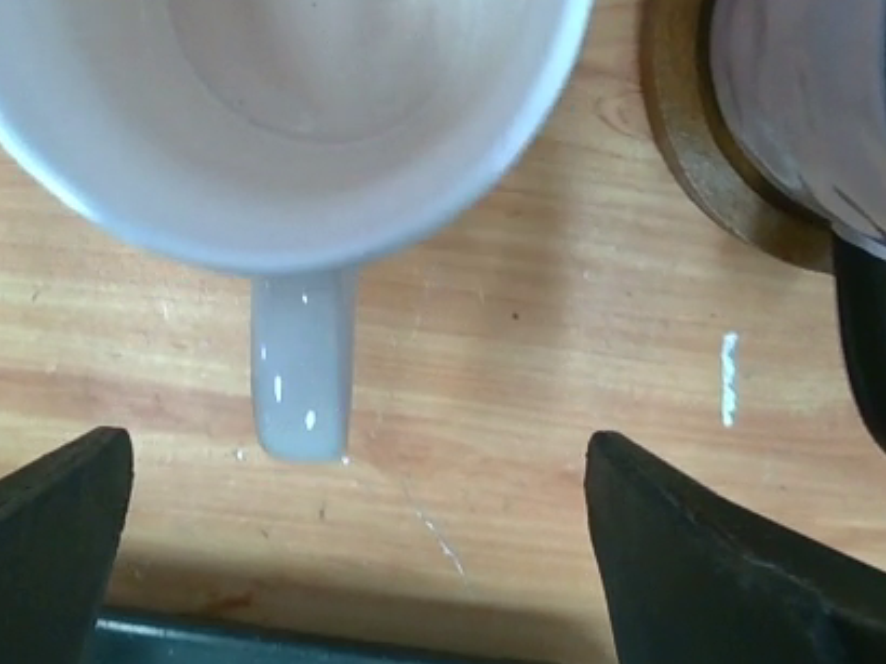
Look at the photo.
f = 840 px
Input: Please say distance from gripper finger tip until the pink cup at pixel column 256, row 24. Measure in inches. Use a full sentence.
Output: The pink cup at pixel column 256, row 24 sits 4.2 inches from the gripper's fingertips.
